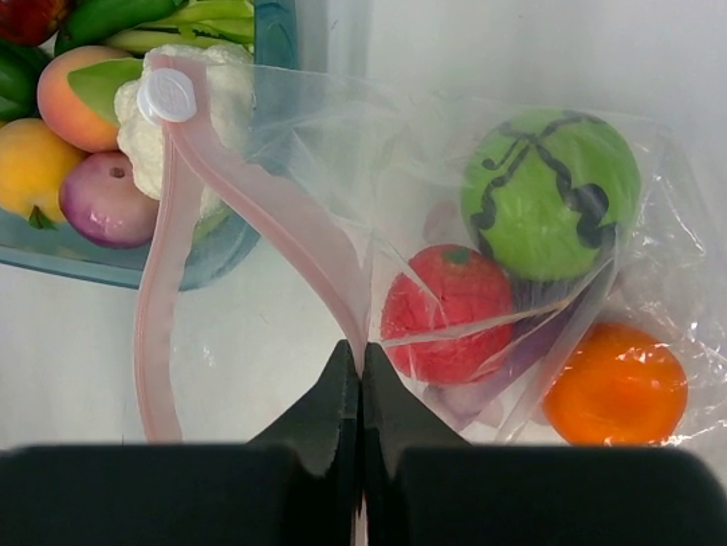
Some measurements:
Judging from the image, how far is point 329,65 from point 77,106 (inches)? 7.0 in
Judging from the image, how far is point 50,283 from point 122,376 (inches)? 4.5 in
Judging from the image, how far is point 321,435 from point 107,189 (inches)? 13.6 in
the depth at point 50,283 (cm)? 48.4 cm
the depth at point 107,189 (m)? 0.368 m
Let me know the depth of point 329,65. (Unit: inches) 14.7 in
